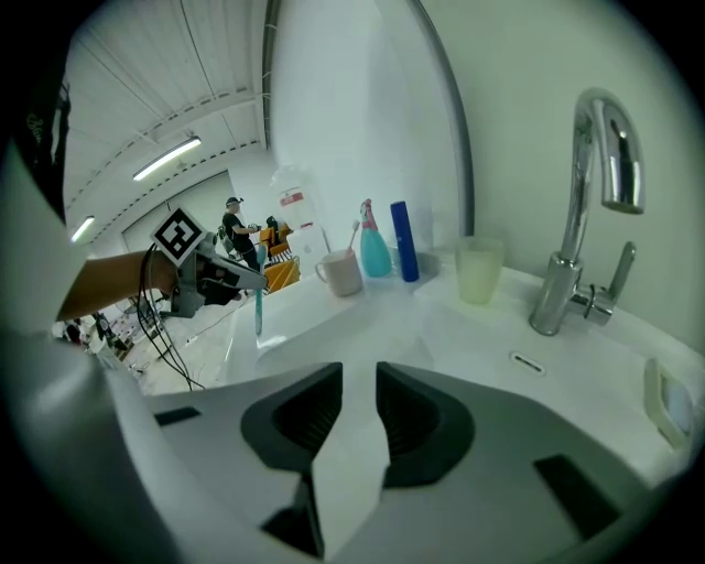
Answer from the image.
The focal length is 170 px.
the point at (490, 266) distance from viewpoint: 20.3cm
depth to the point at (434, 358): 20.7cm
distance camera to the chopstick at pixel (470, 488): Not in this picture
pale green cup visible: Yes
